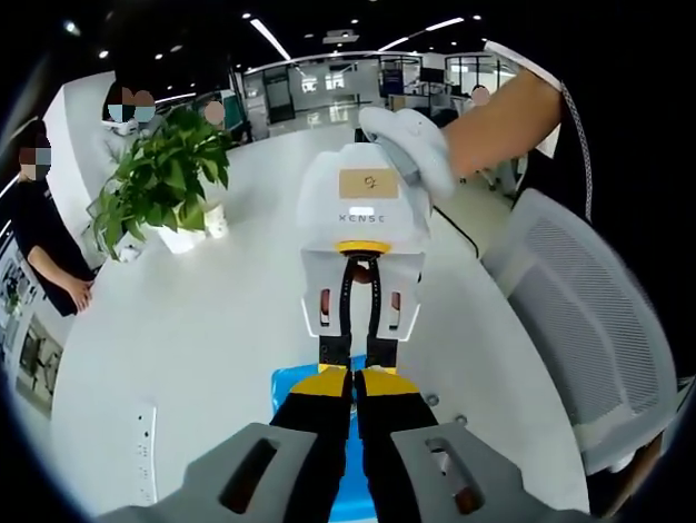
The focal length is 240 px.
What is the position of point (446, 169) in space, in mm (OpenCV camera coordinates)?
(47, -44, 99)

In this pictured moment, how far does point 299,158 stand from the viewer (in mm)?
890

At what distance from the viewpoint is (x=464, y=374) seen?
0.779 ft

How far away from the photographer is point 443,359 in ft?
0.845

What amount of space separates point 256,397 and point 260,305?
0.495 ft

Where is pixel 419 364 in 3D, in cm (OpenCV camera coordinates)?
(8.8, 12.6, 25.8)

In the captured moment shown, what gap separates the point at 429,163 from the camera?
9.7 cm

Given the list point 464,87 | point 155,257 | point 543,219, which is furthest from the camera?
point 464,87

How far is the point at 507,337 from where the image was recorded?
0.260m

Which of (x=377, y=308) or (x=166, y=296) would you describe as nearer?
(x=377, y=308)

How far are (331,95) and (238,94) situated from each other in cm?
416.3

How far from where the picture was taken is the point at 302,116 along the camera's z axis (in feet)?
14.969

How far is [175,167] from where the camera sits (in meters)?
0.311

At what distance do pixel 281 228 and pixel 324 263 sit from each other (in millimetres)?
375

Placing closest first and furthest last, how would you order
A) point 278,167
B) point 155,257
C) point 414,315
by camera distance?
point 414,315 < point 155,257 < point 278,167

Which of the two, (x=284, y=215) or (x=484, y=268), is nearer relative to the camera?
(x=484, y=268)

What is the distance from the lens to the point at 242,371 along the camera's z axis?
0.269m

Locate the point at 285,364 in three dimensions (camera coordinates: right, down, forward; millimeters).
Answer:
(-82, 133, 275)

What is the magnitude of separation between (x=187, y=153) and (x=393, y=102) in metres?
5.062

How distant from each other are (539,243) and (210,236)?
2.294 ft

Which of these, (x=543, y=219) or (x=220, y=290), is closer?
(x=543, y=219)

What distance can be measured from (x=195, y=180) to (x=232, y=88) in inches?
52.67

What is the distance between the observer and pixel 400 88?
416.7 cm
